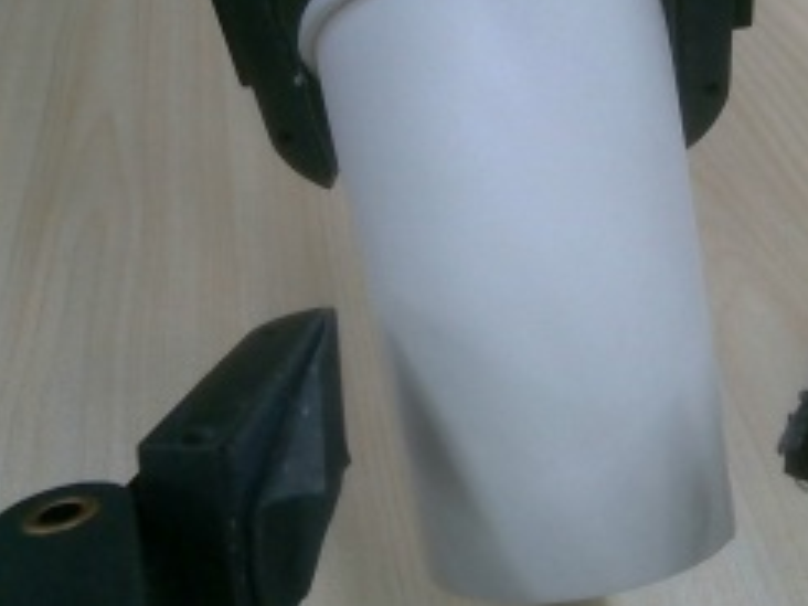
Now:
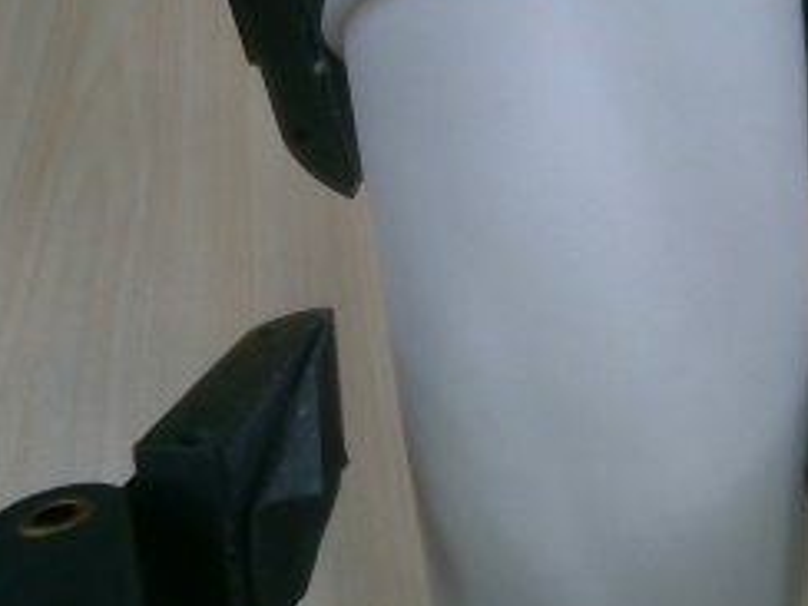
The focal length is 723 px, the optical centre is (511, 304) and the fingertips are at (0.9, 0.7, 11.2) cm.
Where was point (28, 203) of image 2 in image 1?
[33, 246]
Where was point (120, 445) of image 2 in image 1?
[125, 450]
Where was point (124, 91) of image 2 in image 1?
[116, 143]
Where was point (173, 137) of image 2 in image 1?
[163, 180]
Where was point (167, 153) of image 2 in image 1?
[157, 195]
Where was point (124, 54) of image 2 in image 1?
[115, 112]
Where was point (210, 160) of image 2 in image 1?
[197, 198]
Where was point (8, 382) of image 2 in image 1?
[22, 401]
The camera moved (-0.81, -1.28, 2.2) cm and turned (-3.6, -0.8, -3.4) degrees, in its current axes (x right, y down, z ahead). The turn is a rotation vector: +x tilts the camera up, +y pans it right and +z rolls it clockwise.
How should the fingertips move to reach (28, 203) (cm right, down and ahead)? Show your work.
In image 1: (33, 246)
Lens distortion: small
Without the rotation = (33, 246) rotated by (3.6, 0.8, 3.4) degrees = (49, 173)
Parallax in y = 173 − 203 = -30 px
Pixels from centre = 173 − 304 = -131 px
Depth = (focal length × move down − pixels from centre × move ahead) / parallax = (723 × (-1.28) − (-131) × 2.2) / (-30) = (-925.44 − (-288.2)) / (-30) = -637.24 / (-30) = 21.2 cm
Right of the camera = (x − centre x) × depth / focal length = (28 − 511) × 21.2 / 723 = -14.2 cm
Down from the camera = (y − centre y) × depth / focal length = (203 − 304) × 21.2 / 723 = -3.0 cm
From the fingertips = (right, down, depth) − fingertips = (-14.2, -3.0, 21.2) − (0.9, 0.7, 11.2) = (-15.1, -3.7, 10.0) cm
If I closed now, would that point be between the fingertips? no
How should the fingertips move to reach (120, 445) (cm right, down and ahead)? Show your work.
In image 1: (125, 450)
Lens distortion: small
Without the rotation = (125, 450) rotated by (3.6, 0.8, 3.4) degrees = (135, 380)
Parallax in y = 380 − 445 = -65 px
Pixels from centre = 380 − 304 = 76 px
Depth = (focal length × move down − pixels from centre × move ahead) / parallax = (723 × (-1.28) − 76 × 2.2) / (-65) = (-925.44 − 167.2) / (-65) = -1092.64 / (-65) = 16.8 cm
Right of the camera = (x − centre x) × depth / focal length = (120 − 511) × 16.8 / 723 = -9.1 cm
Down from the camera = (y − centre y) × depth / focal length = (445 − 304) × 16.8 / 723 = 3.3 cm
From the fingertips = (right, down, depth) − fingertips = (-9.1, 3.3, 16.8) − (0.9, 0.7, 11.2) = (-10.0, 2.6, 5.6) cm
If I closed now, would that point be between the fingertips? no
